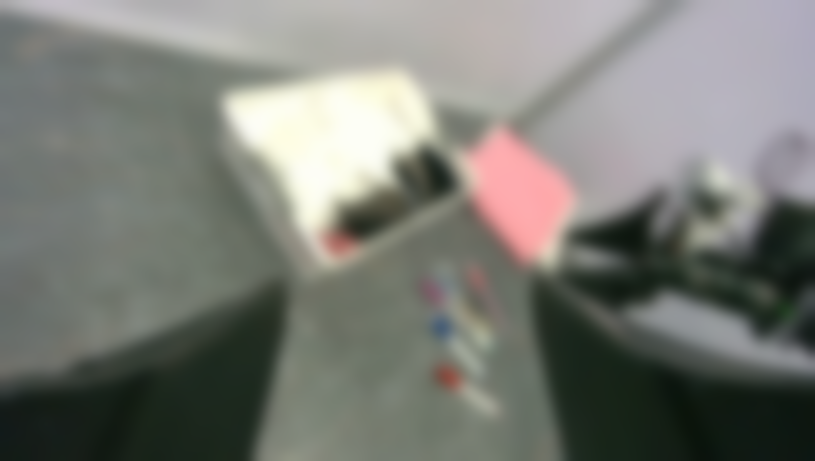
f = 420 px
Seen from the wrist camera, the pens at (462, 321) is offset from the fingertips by 7.1cm right.
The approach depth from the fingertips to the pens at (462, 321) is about 18.8cm.
